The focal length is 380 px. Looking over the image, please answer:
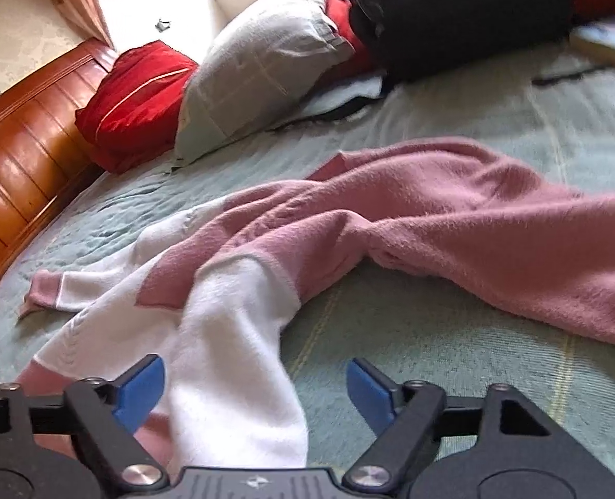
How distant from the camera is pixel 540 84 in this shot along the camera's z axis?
1.190 feet

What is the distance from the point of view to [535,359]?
16.5 cm

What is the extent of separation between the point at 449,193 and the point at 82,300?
469 mm

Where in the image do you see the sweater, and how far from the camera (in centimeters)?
(426, 224), 21.8 centimeters

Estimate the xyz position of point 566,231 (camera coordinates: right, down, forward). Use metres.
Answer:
(0.145, -0.012, 0.180)

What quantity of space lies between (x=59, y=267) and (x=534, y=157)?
800mm

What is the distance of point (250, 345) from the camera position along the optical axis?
0.202 meters

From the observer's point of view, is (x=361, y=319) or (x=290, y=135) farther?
(x=290, y=135)

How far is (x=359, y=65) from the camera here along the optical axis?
63.6 centimetres

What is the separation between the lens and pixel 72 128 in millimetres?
1314

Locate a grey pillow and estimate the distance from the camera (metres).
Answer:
(260, 68), 0.651 metres

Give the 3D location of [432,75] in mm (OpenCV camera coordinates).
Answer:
(193, -259, 517)

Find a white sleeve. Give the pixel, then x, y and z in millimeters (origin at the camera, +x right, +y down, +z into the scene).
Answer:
[239,374], at (-35, 66, 194)

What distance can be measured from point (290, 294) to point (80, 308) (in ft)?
1.206

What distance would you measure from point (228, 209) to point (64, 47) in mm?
1675

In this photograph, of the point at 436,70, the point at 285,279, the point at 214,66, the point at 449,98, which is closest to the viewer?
the point at 285,279

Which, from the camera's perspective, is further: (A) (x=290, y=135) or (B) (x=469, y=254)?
(A) (x=290, y=135)

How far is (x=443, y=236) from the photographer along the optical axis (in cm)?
21.2

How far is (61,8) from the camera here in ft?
4.228

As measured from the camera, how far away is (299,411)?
192 millimetres

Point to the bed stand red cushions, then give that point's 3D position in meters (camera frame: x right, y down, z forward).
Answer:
(135, 105), at (-0.528, -0.469, 1.079)
